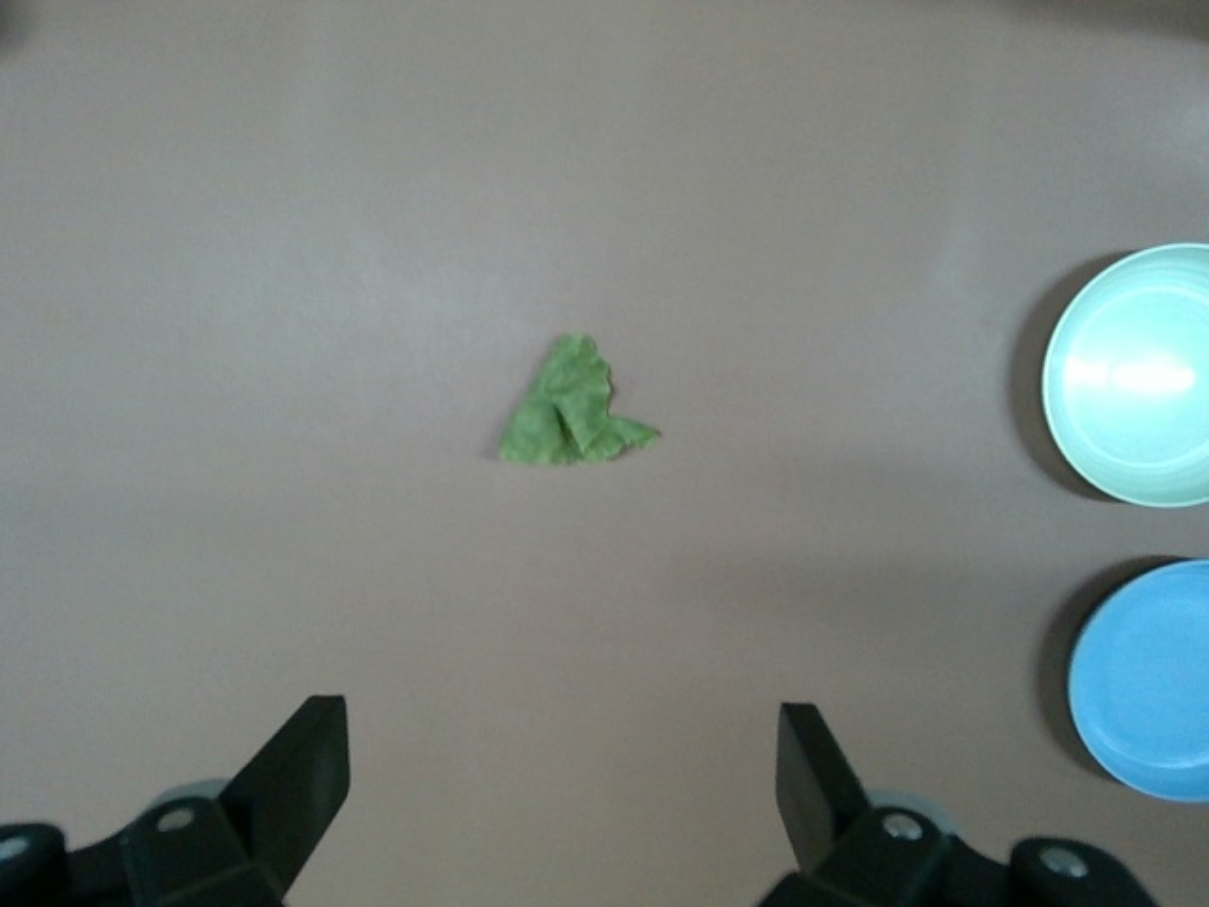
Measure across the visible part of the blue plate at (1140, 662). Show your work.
True span ≈ 17.2 cm
Edge pixels: (1139, 579), (1139, 788)
Span in the image = 788 - 579 = 209 px
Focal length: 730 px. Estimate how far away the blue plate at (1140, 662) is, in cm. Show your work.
Distance = focal length × true span / span in the image = 730 × 17.2 / 209 = 60.1 cm
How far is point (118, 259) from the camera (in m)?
0.587
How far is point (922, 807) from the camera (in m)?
0.613
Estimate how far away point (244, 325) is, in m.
0.590
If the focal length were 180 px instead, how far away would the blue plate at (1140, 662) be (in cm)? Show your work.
Distance = focal length × true span / span in the image = 180 × 17.2 / 209 = 14.8 cm
